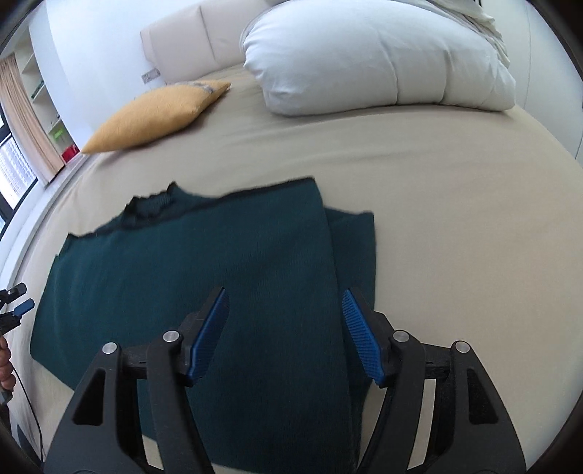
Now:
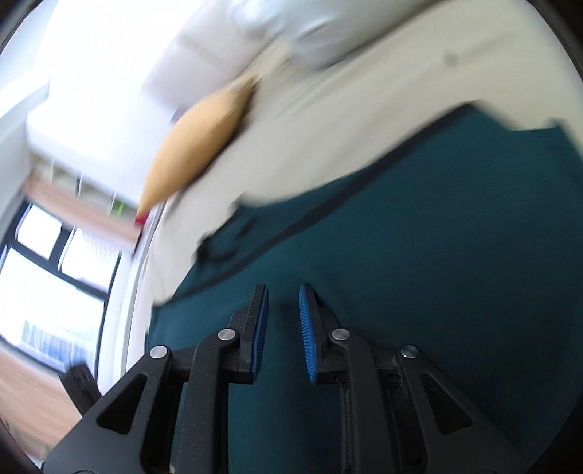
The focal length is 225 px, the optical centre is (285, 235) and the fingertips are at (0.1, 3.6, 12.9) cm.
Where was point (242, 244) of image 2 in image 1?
[162, 212]
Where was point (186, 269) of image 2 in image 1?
[111, 216]
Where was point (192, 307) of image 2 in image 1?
[107, 244]
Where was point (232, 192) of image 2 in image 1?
[168, 174]
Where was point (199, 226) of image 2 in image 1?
[131, 190]
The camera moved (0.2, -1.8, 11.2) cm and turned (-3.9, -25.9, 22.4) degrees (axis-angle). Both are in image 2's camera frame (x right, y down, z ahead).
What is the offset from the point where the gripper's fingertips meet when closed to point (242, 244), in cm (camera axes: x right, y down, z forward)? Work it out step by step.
Match in image 1: (162, 212)
Lens distortion: too large to triangulate
Depth: about 21.7 cm
Right of the camera = (x - centre x) * depth / focal length = (242 - 285) * 21.7 / 225 = -4.1 cm
Down from the camera = (y - centre y) * depth / focal length = (244 - 235) * 21.7 / 225 = 0.9 cm
From the fingertips = (right, down, depth) - fingertips = (-4.1, 0.9, 21.7) - (0.1, 3.6, 12.9) = (-4.2, -2.7, 8.8) cm
Is that point where the fingertips would close? no
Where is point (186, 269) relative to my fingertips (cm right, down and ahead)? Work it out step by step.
Match in image 1: (111, 216)
Lens distortion: too large to triangulate
Depth: about 31.5 cm
Right of the camera: about -15.1 cm
Down from the camera: about 5.2 cm
From the fingertips = (right, down, depth) - fingertips = (-15.1, 5.2, 31.5) - (0.1, 3.6, 12.9) = (-15.2, 1.6, 18.6) cm
Is that point where the fingertips would close? no
